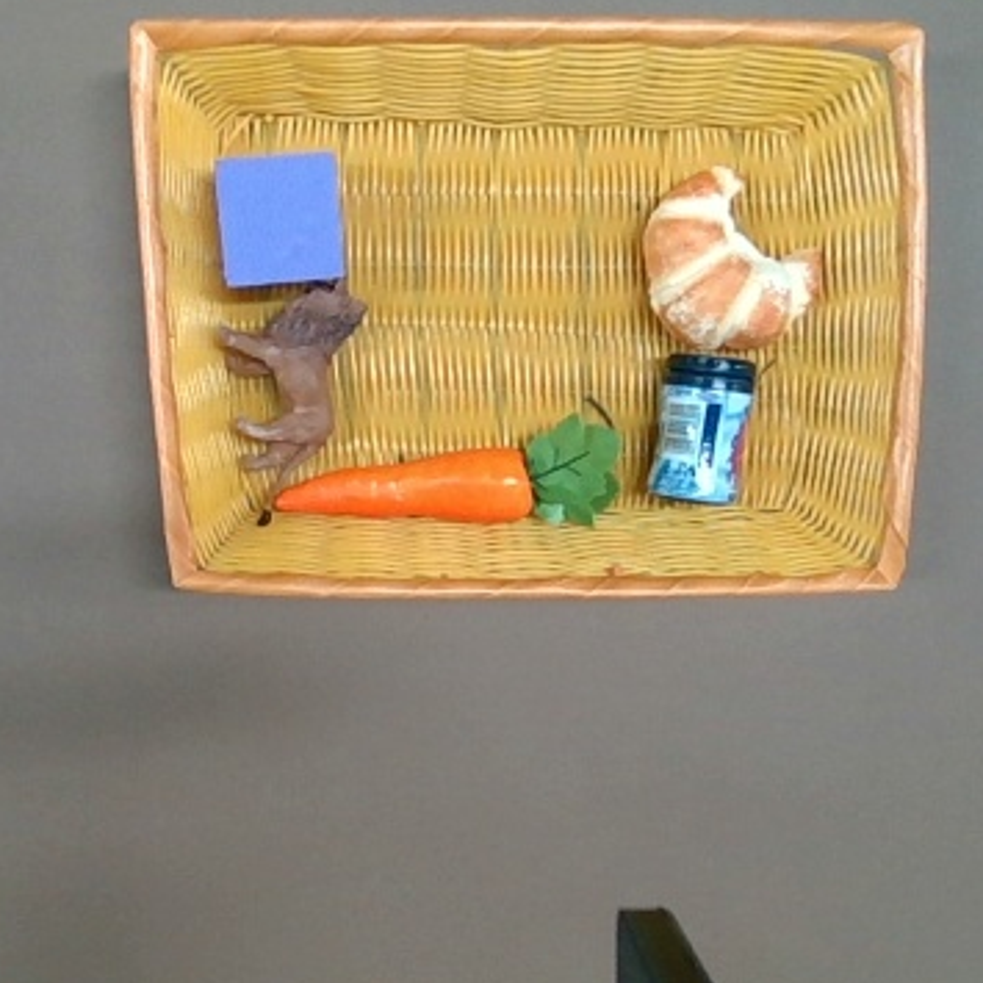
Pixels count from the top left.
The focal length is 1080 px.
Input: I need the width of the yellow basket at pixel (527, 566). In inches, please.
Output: Probably around 11.2 in.
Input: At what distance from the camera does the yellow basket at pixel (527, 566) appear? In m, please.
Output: About 0.578 m from the camera.
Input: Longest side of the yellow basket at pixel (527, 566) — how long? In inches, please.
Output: Approximately 15.6 in.
